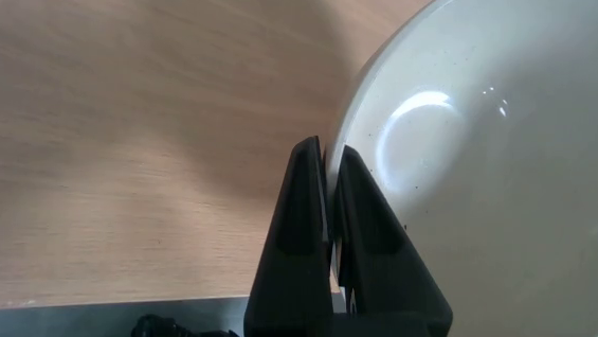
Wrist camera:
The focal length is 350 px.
As far as I can tell, the large bowl @ (491, 154) is 16.1 cm from the camera.
For the point at (161, 87) versus the point at (260, 36), closer to the camera is the point at (161, 87).
The direct distance between the counter @ (121, 110) and the large bowl @ (491, 154) works out to 17.1 cm.
The distance from the camera to the counter @ (121, 110) comes out to 15.3 cm.
Between the point at (477, 129) and the point at (565, 2), the one that lies farther from the camera is the point at (477, 129).
Checking the point at (75, 145) against the point at (247, 180), the one with less depth is the point at (75, 145).
The real-world distance between the point at (477, 129) and the point at (161, 87) is approximately 15.1 cm.
